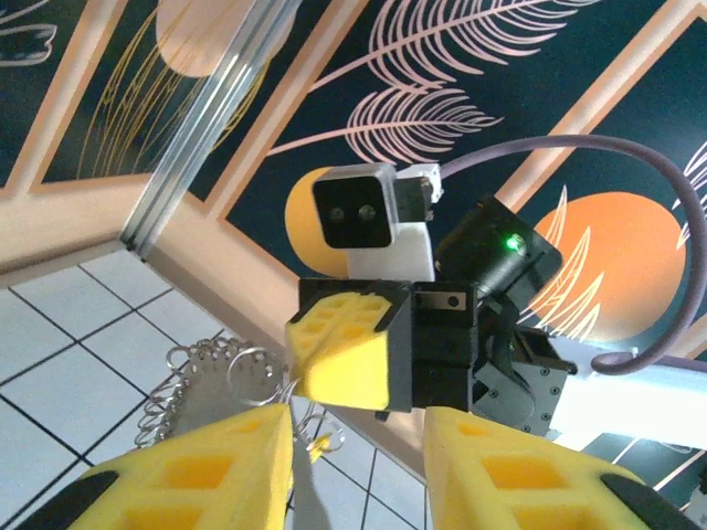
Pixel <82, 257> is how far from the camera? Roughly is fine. 60 cm
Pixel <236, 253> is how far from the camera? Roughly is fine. 73 cm
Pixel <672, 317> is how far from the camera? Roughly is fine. 64 cm
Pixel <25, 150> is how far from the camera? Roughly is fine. 42 cm
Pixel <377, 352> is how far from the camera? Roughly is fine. 18 cm
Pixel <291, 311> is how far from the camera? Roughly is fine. 74 cm
